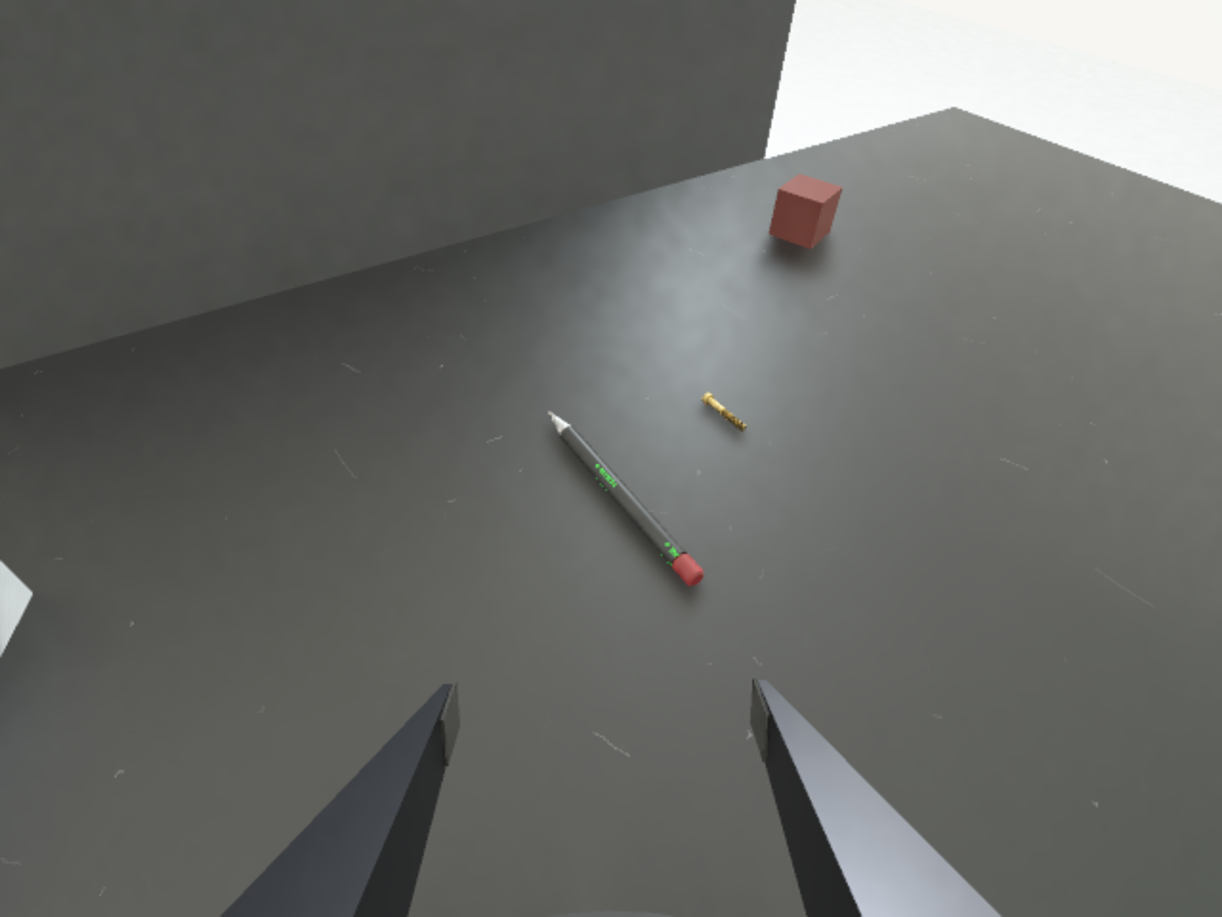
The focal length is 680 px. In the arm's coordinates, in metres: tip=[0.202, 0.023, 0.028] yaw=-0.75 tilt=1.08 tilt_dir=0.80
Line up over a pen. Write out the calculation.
Pen: at (631, 505)
Spot straight below the gripper: (597, 804)
Offset right in the picture ~ 0.014 m
Offset up in the picture ~ 0.123 m
Picture right, in the arm's axes = (cos(yaw), sin(yaw)) = (cos(-0.75), sin(-0.75)) = (0.732, -0.682)
Picture up, in the arm's axes = (-sin(yaw), cos(yaw)) = (0.682, 0.732)
Move = offset right * picture right + offset up * picture up = 0.014 * (0.732, -0.682) + 0.123 * (0.682, 0.732) = (0.094, 0.080) m
New position = tip + move = (0.202, 0.023) + (0.094, 0.080) = (0.296, 0.103) m
Length of the move = sqrt(0.094**2 + 0.080**2) = 0.123 m
Lined up before moving (within 0.02 m)? 0.123 >= 0.02, so no
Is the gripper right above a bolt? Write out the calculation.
Bolt: at (722, 411)
Spot straight below the gripper: (597, 804)
Offset right in the picture ~ 0.065 m
Offset up in the picture ~ 0.192 m
Picture right, in the arm's axes = (cos(yaw), sin(yaw)) = (cos(-0.75), sin(-0.75)) = (0.732, -0.682)
Picture up, in the arm's axes = (-sin(yaw), cos(yaw)) = (0.682, 0.732)
Move = offset right * picture right + offset up * picture up = 0.065 * (0.732, -0.682) + 0.192 * (0.682, 0.732) = (0.179, 0.096) m
New position = tip + move = (0.202, 0.023) + (0.179, 0.096) = (0.381, 0.119) m
Length of the move = sqrt(0.179**2 + 0.096**2) = 0.203 m
Lined up (within 0.02 m)? 0.203 >= 0.02, so no
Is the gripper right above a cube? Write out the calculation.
Cube: at (804, 211)
Spot straight below the gripper: (597, 804)
Offset right in the picture ~ 0.144 m
Offset up in the picture ~ 0.383 m
Picture right, in the arm's axes = (cos(yaw), sin(yaw)) = (cos(-0.75), sin(-0.75)) = (0.732, -0.682)
Picture up, in the arm's axes = (-sin(yaw), cos(yaw)) = (0.682, 0.732)
Move = offset right * picture right + offset up * picture up = 0.144 * (0.732, -0.682) + 0.383 * (0.682, 0.732) = (0.367, 0.182) m
New position = tip + move = (0.202, 0.023) + (0.367, 0.182) = (0.569, 0.205) m
Length of the move = sqrt(0.367**2 + 0.182**2) = 0.410 m
Lined up (within 0.02 m)? 0.410 >= 0.02, so no
